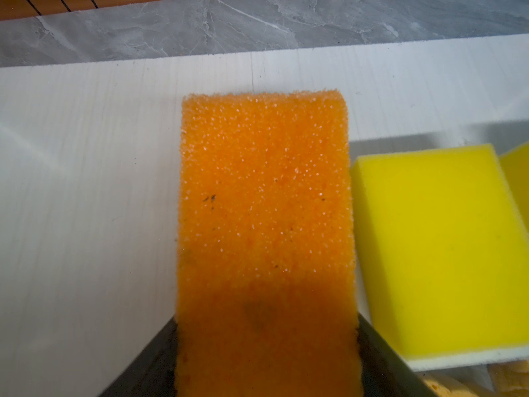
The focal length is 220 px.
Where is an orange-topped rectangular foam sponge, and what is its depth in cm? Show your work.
Pixel: (267, 305)
Opposite edges: (177, 248), (353, 243)
Apparent span = √((353 − 177)² + (248 − 243)²) = 176 px
Real span ≈ 6.4 cm
Depth = focal length × real span ÷ apparent span = 220 × 6.4 ÷ 176 = 8.0 cm
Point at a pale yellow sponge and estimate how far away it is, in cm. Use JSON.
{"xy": [459, 292], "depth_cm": 9.5}
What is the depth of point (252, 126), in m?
0.087
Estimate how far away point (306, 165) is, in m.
0.085
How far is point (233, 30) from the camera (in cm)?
26.6
